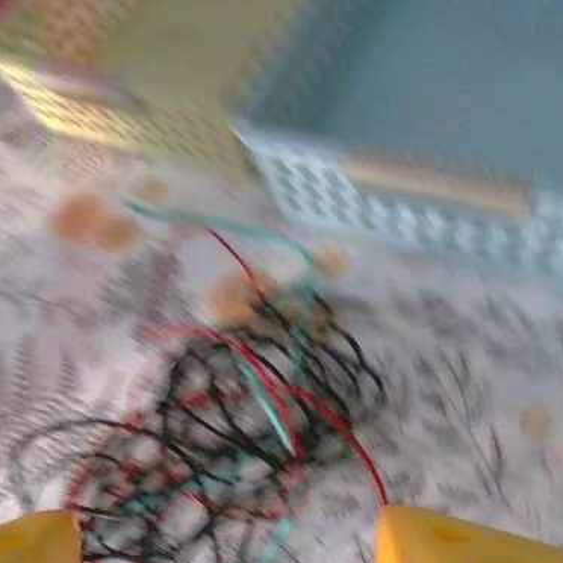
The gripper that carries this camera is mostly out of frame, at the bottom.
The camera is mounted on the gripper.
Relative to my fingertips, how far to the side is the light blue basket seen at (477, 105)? I need to move sideways to line up with the light blue basket seen at (477, 105), and the move is 6.3 inches to the right.
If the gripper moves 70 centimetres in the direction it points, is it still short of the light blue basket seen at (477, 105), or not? No
